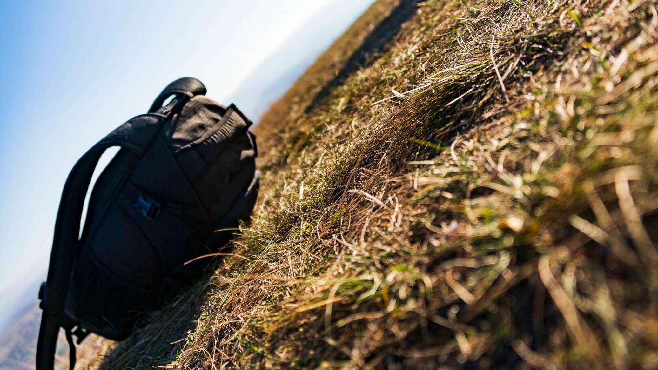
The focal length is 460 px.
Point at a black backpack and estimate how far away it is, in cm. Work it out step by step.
Pixel: (147, 216)
Edges: (36, 366), (230, 105)
Apparent size = √((230 - 36)² + (366 - 105)²) = 325 px
Actual size ≈ 51.0 cm
Depth = focal length × actual size / apparent size = 460 × 51.0 / 325 = 72.2 cm
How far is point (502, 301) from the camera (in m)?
0.331
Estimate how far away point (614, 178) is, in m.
0.321
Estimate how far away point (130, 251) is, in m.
0.701
